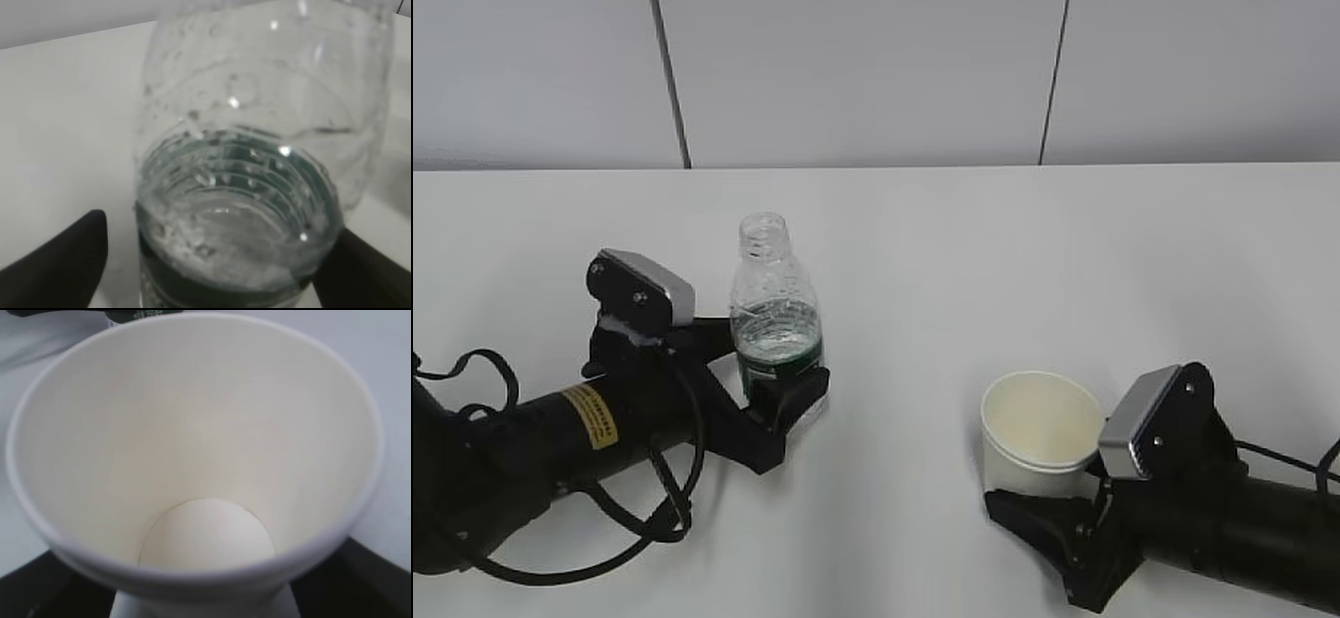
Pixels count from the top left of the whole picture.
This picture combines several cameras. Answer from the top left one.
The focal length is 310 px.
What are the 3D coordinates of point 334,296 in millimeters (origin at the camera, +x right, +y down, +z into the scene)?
(40, 48, 99)

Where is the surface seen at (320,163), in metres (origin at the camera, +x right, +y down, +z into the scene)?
(0.085, 0.015, 0.233)

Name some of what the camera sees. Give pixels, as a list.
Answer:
- Yibao mineral water (250,193)

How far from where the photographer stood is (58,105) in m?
0.266

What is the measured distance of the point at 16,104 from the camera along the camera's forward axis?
0.863 feet

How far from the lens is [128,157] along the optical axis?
0.729 ft

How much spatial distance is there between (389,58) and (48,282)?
452 millimetres

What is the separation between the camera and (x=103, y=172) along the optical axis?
20.8cm

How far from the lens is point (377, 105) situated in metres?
0.315

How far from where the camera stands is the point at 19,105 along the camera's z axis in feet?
0.861

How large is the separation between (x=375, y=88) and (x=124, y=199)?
0.294 m

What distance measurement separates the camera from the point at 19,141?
22.6 centimetres

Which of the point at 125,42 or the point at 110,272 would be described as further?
the point at 125,42

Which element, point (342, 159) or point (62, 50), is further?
point (62, 50)

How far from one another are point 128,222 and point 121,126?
9.6 cm

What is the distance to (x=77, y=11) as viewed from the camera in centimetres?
37.9

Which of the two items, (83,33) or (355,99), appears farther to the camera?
(83,33)

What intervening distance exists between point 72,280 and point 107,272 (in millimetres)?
67
